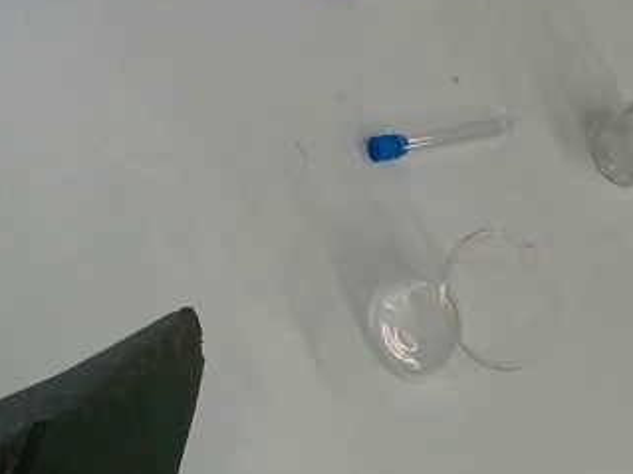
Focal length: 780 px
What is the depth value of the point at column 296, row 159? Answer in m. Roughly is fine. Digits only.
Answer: 0.36
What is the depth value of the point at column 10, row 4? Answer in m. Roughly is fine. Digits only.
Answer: 0.33
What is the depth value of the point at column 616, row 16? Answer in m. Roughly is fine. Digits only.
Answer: 0.48
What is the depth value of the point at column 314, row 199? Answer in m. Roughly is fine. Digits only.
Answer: 0.36
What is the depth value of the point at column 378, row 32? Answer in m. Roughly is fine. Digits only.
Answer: 0.40
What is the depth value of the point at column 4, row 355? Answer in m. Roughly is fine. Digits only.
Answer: 0.30
